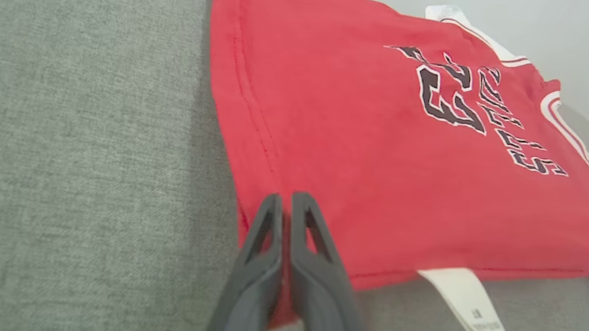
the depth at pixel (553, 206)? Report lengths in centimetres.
24.1 cm
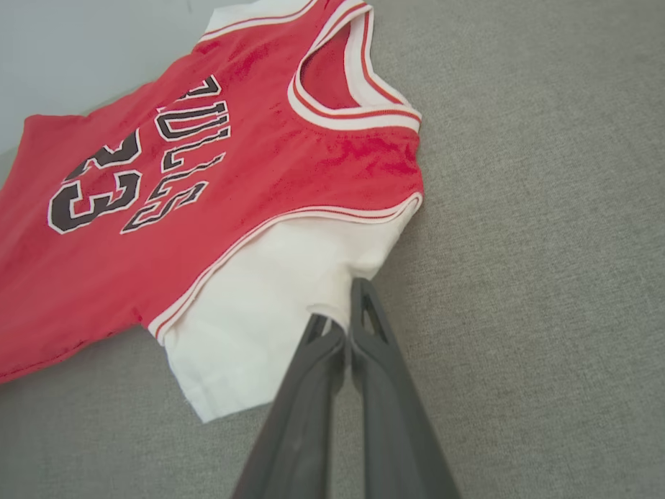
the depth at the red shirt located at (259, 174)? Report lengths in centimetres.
23.6 cm
